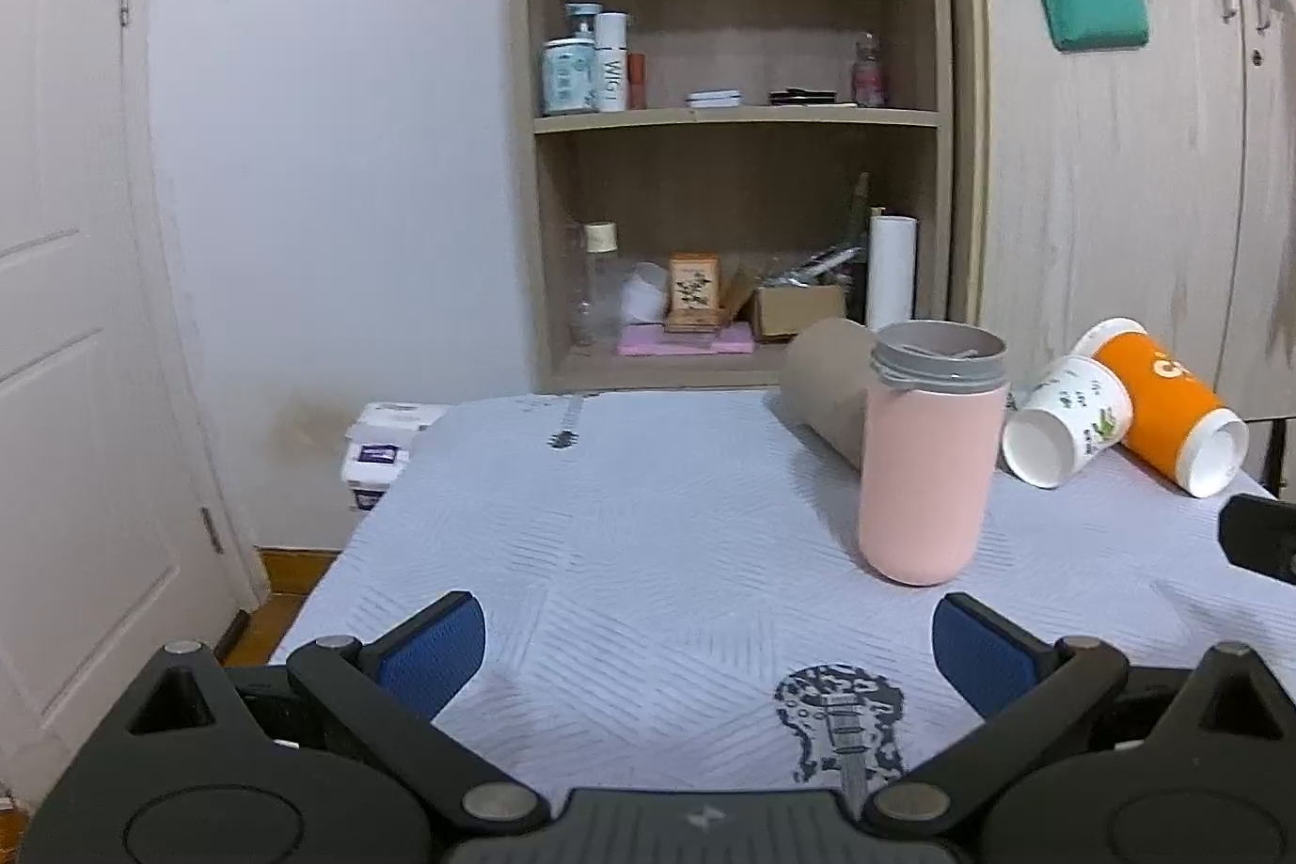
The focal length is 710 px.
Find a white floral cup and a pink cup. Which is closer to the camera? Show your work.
White floral cup: at (1076, 412), depth ≈ 38.3 cm
Pink cup: at (935, 412), depth ≈ 27.6 cm
Depths: 27.6 < 38.3
Closer: pink cup
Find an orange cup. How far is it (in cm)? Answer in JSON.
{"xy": [1186, 433], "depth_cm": 36.9}
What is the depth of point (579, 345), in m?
0.95
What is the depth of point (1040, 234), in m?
0.70
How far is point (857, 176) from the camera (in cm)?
99.8
